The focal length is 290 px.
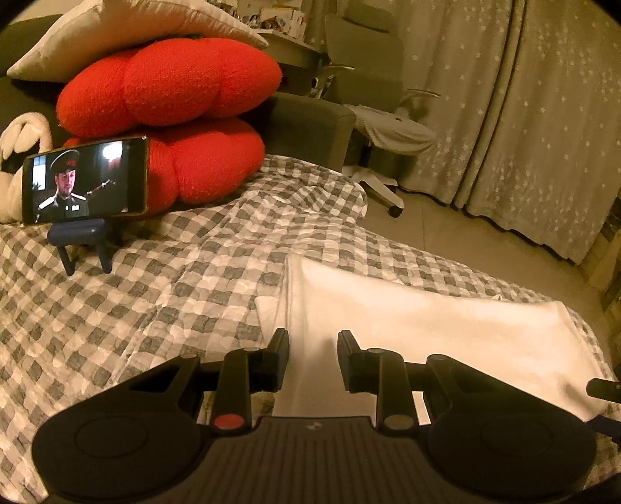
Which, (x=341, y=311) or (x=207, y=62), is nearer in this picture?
(x=341, y=311)

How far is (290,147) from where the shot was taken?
54.3cm

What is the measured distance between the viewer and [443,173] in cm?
165.5

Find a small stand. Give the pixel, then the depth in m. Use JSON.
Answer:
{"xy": [80, 234], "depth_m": 0.214}

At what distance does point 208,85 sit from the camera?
0.940 feet

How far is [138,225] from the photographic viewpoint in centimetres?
31.1

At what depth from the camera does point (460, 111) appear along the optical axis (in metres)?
1.400

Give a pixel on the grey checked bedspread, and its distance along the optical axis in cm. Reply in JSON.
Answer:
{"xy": [116, 310], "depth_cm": 21.9}

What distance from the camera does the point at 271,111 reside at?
499 mm

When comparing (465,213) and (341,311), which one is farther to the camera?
(465,213)

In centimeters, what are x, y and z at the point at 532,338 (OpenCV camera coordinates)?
(24.1, 7.7, 24.3)

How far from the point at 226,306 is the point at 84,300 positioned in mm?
154

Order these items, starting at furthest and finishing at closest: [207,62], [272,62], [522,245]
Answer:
[522,245]
[272,62]
[207,62]

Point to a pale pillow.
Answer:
(136, 35)

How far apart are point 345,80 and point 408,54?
1.741 feet

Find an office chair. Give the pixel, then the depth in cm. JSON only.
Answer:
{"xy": [388, 128], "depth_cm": 110.2}

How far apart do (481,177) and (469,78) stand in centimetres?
64.3

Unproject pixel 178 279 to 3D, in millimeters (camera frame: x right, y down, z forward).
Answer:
(-125, 11, 249)

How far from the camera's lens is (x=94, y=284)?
0.772ft

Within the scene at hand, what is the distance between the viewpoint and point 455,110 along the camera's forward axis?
55.54 inches

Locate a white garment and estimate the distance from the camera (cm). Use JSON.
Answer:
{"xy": [427, 325], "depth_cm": 24.0}

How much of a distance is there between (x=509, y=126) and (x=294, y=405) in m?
1.897
